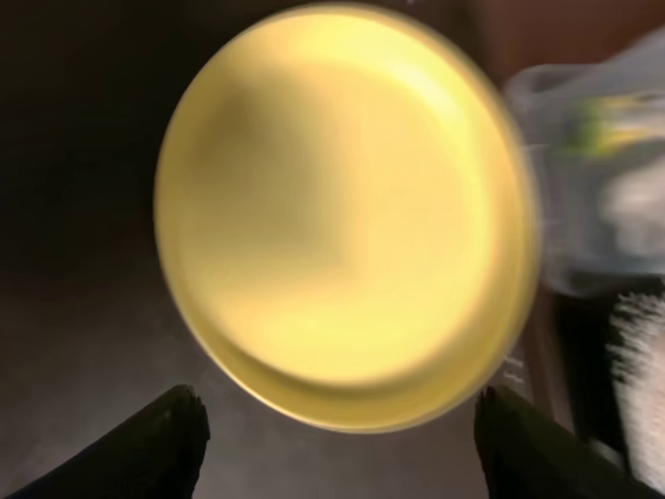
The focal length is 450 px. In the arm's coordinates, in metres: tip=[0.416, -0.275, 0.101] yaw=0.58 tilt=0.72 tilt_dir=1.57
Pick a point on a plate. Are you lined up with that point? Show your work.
Plate: at (348, 219)
Where the gripper would land if lowered vertically: (230, 362)
Offset right in the image ≈ 0.055 m
Offset up in the image ≈ 0.063 m
Image right, in the arm's axes = (cos(yaw), sin(yaw)) = (cos(0.58), sin(0.58)) = (0.836, 0.548)
Image up, in the arm's axes = (-sin(yaw), cos(yaw)) = (-0.548, 0.836)
Move = offset right · image right + offset up · image up = 0.055 · (0.836, 0.548) + 0.063 · (-0.548, 0.836) = (0.011, 0.083) m
Goal = tip + move = (0.416, -0.275) + (0.011, 0.083) = (0.427, -0.192) m
Length of the move = √(0.011² + 0.083²) = 0.084 m
Lined up (within 0.02 m)? 0.084 ≥ 0.02, so no
